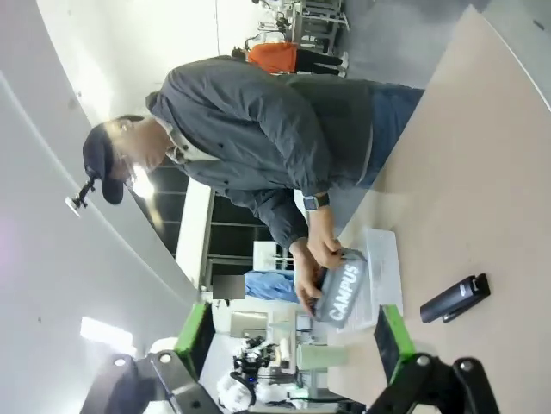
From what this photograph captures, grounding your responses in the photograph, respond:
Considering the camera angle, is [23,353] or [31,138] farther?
[31,138]

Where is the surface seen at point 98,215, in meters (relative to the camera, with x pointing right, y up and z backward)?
(-1.516, -0.013, -2.367)

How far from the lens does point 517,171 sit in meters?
0.29

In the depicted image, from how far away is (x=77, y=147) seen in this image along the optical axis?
6.623 ft

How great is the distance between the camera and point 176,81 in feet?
2.35

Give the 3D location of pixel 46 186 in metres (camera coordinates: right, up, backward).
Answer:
(-1.532, 0.180, -1.679)

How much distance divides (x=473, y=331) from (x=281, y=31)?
4.00 m

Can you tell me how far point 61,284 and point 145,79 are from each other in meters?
3.21

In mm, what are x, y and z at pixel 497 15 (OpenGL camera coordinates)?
(1098, 978, -1015)

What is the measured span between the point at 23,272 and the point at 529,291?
217.1 centimetres

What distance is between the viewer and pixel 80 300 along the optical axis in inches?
80.11

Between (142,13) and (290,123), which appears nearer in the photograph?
(290,123)

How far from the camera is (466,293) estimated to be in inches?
13.35

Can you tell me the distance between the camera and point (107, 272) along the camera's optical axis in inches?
98.05

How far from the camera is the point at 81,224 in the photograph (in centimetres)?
211.2

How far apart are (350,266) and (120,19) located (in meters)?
3.88

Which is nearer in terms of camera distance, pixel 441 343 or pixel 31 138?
pixel 441 343

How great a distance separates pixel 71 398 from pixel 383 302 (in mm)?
2396

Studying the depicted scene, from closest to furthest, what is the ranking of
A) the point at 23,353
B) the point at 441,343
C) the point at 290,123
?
the point at 441,343, the point at 290,123, the point at 23,353

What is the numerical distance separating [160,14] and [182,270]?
391.1 cm

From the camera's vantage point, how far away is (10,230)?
132.4 centimetres

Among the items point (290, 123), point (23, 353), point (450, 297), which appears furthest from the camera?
point (23, 353)

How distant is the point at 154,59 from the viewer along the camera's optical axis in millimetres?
3618
